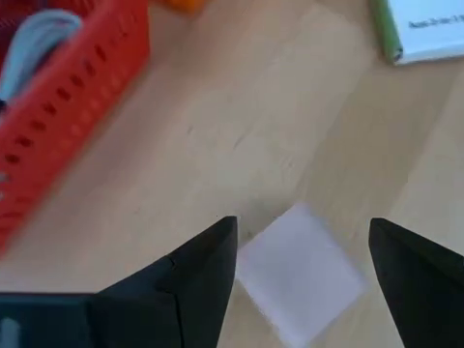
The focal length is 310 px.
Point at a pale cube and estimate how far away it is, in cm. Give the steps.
Location: (299, 275)
Endpoints: (263, 230), (332, 321)
Size in the image = √((332 − 263)² + (321 − 230)²) = 114 px
Physical size ≈ 4.2 cm
Distance = focal length × physical size / size in the image = 310 × 4.2 / 114 = 11.4 cm
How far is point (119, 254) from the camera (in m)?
0.136
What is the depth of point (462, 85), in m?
0.177
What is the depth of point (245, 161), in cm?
15.3
